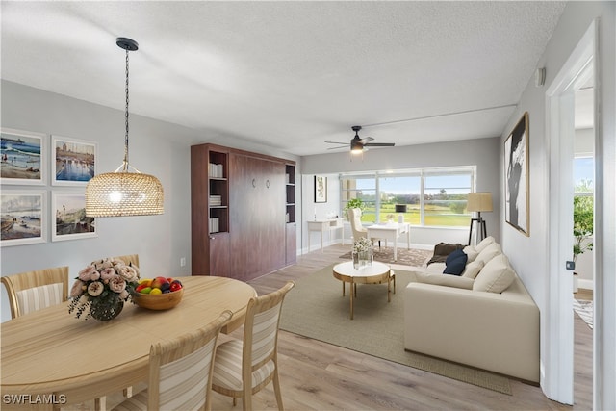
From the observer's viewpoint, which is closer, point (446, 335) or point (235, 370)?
point (235, 370)

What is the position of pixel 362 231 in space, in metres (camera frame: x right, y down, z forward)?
(1.37, 0.66, 7.15)

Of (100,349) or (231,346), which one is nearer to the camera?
(100,349)

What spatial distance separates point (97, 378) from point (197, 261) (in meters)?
3.38

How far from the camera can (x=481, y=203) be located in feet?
15.8

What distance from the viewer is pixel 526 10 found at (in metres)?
1.67

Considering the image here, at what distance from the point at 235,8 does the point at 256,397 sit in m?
2.57

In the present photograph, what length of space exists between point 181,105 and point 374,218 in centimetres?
674

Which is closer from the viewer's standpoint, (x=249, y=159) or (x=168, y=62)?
(x=168, y=62)

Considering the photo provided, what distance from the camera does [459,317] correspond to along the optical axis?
7.76ft

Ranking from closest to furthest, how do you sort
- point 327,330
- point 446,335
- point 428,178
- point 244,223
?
point 446,335, point 327,330, point 244,223, point 428,178

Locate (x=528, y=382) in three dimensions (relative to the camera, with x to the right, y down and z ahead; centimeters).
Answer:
(169, 136, 217)

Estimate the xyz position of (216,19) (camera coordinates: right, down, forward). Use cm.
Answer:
(-56, -113, 172)

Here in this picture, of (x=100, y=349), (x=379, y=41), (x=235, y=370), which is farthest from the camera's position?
(x=379, y=41)

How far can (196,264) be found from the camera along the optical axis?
442 cm

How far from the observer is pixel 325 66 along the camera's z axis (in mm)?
2371

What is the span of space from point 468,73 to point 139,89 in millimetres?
3139

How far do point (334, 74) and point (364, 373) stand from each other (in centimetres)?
256

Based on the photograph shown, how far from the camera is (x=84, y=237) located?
3.19m

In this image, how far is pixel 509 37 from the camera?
1.96 m

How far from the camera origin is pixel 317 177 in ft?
26.3

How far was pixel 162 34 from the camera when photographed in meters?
1.87

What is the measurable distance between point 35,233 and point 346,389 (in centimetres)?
328
